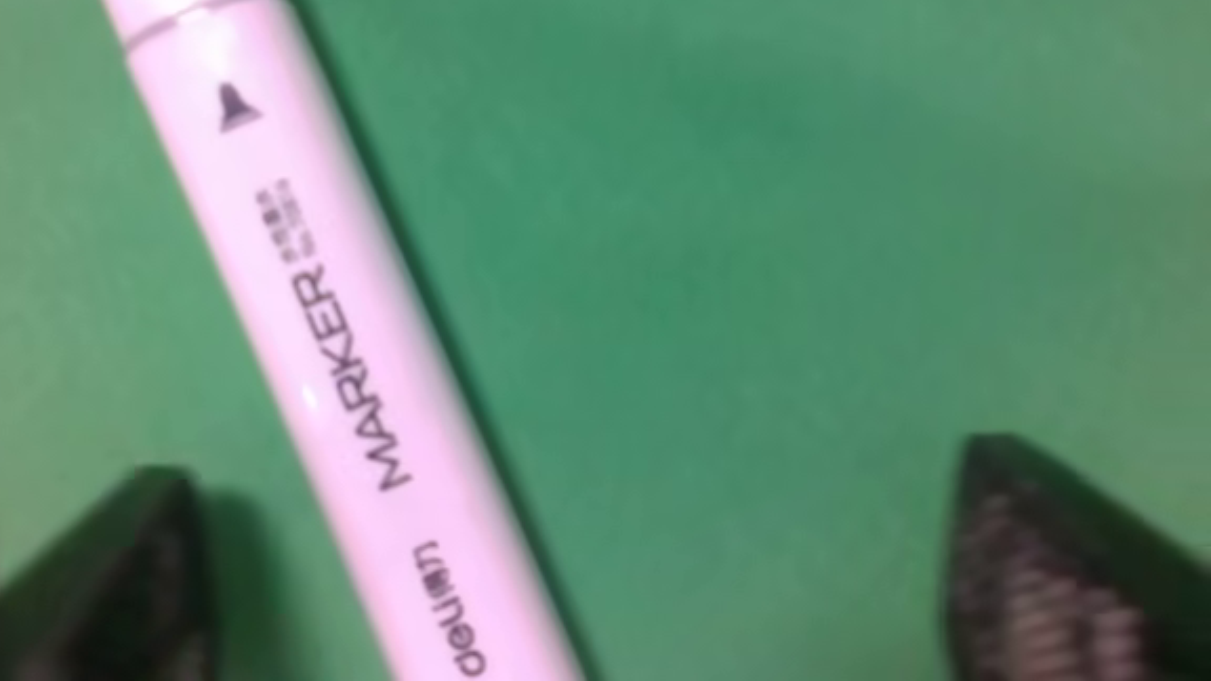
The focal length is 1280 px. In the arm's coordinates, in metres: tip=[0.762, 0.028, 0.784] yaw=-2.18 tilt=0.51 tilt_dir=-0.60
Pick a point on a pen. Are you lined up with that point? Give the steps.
Pen: pixel (232, 83)
Spot straight below the gripper: (562, 479)
Offset right in the picture ~ -0.032 m
Offset up in the picture ~ 0.040 m
Picture right, in the arm's axes = (cos(yaw), sin(yaw)) = (cos(-2.18), sin(-2.18)) = (-0.572, -0.820)
Picture up, in the arm's axes = (-sin(yaw), cos(yaw)) = (0.820, -0.572)
Move = offset right * picture right + offset up * picture up = -0.032 * (-0.572, -0.820) + 0.040 * (0.820, -0.572) = (0.051, 0.003) m
Target = tip + move = (0.762, 0.028) + (0.051, 0.003) = (0.813, 0.031) m
Length of the move = sqrt(0.051**2 + 0.003**2) = 0.051 m
Lined up (within 0.02 m)? 0.051 >= 0.02, so no
